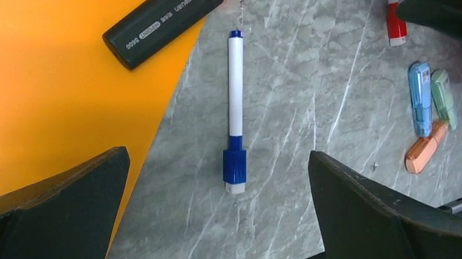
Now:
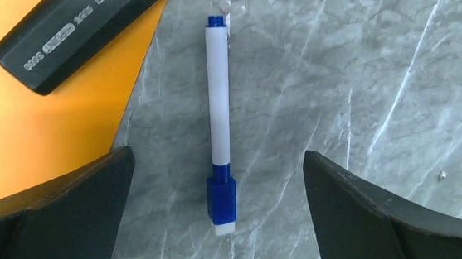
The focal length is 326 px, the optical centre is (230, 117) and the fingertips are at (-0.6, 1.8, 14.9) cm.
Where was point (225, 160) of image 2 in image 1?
[239, 132]
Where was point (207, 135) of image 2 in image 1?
[225, 115]
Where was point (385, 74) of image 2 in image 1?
[334, 84]
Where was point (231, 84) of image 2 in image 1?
[243, 78]
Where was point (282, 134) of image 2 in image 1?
[272, 121]
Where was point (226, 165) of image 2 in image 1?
[240, 137]
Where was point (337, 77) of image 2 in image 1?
[306, 83]
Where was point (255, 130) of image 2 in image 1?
[256, 116]
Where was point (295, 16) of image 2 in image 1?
[280, 38]
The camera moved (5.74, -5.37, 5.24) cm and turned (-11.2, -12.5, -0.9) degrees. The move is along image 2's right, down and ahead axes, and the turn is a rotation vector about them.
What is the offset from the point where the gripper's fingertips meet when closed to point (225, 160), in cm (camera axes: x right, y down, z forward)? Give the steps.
Same point in image 1: (239, 132)
Lens distortion: small
Corrected for the turn = (239, 132) rotated by (11.2, 12.5, 0.9) degrees = (313, 68)
Parallax in y = 68 - 160 = -92 px
Pixels from centre = 68 - 117 = -49 px
Depth = (focal length * move down - pixels from centre * move ahead) / parallax = (326 * (-5.37) - (-49) * 5.24) / (-92) = (-1750.62 - (-256.76)) / (-92) = -1493.86 / (-92) = 16.2 cm
Right of the camera = (x - centre x) * depth / focal length = (225 - 230) * 16.2 / 326 = -0.2 cm
Down from the camera = (y - centre y) * depth / focal length = (160 - 117) * 16.2 / 326 = 2.1 cm
Offset = (right, down, depth) - fingertips = (-0.2, 2.1, 16.2) - (-0.6, 1.8, 14.9) = (0.4, 0.3, 1.3) cm
Between the fingers? maybe
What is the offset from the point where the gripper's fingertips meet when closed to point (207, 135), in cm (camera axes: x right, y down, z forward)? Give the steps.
Same point in image 1: (225, 115)
Lens distortion: small
Corrected for the turn = (225, 115) rotated by (11.2, 12.5, 0.9) degrees = (298, 50)
Parallax in x = 298 - 207 = 91 px
Pixels from centre = 298 - 230 = 68 px
Depth = (focal length * move right - pixels from centre * move ahead) / parallax = (326 * 5.74 - 68 * 5.24) / 91 = (1871.24 - 356.32) / 91 = 1514.92 / 91 = 16.6 cm
Right of the camera = (x - centre x) * depth / focal length = (207 - 230) * 16.6 / 326 = -1.2 cm
Down from the camera = (y - centre y) * depth / focal length = (135 - 117) * 16.6 / 326 = 0.9 cm
Offset = (right, down, depth) - fingertips = (-1.2, 0.9, 16.6) - (-0.6, 1.8, 14.9) = (-0.6, -0.9, 1.7) cm
Between the fingers? no
